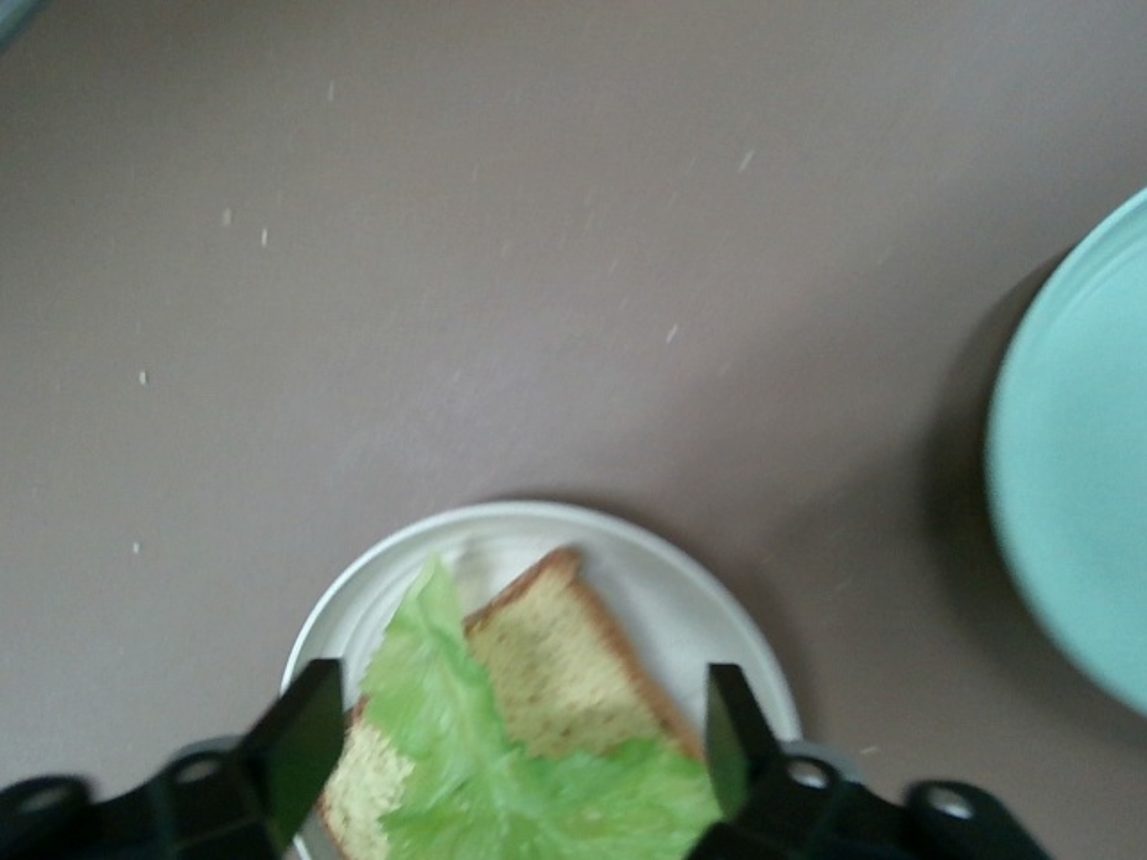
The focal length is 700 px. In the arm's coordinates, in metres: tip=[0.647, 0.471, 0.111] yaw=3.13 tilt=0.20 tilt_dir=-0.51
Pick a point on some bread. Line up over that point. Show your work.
Bread: at (556, 660)
Spot straight below the gripper: (591, 587)
Error right in the picture ≈ -0.013 m
Error up in the picture ≈ -0.026 m
Picture right, in the arm's axes = (cos(yaw), sin(yaw)) = (cos(3.13), sin(3.13)) = (-1.000, 0.012)
Picture up, in the arm's axes = (-sin(yaw), cos(yaw)) = (-0.012, -1.000)
Move = error right * picture right + error up * picture up = -0.013 * (-1.000, 0.012) + (-0.026) * (-0.012, -1.000) = (0.013, 0.026) m
Goal = tip + move = (0.647, 0.471) + (0.013, 0.026) = (0.660, 0.497) m
Distance to move = sqrt(0.013^2 + 0.026^2) = 0.029 m
Lined up already (within 0.02 m)? 0.029 >= 0.02, so no
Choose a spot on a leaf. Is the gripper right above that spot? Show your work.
Leaf: at (518, 773)
Spot straight below the gripper: (591, 587)
Error right in the picture ≈ -0.022 m
Error up in the picture ≈ -0.059 m
Picture right, in the arm's axes = (cos(yaw), sin(yaw)) = (cos(3.13), sin(3.13)) = (-1.000, 0.012)
Picture up, in the arm's axes = (-sin(yaw), cos(yaw)) = (-0.012, -1.000)
Move = error right * picture right + error up * picture up = -0.022 * (-1.000, 0.012) + (-0.059) * (-0.012, -1.000) = (0.023, 0.059) m
Goal = tip + move = (0.647, 0.471) + (0.023, 0.059) = (0.670, 0.530) m
Distance to move = sqrt(0.023^2 + 0.059^2) = 0.063 m
Lined up (within 0.02 m)? 0.063 >= 0.02, so no
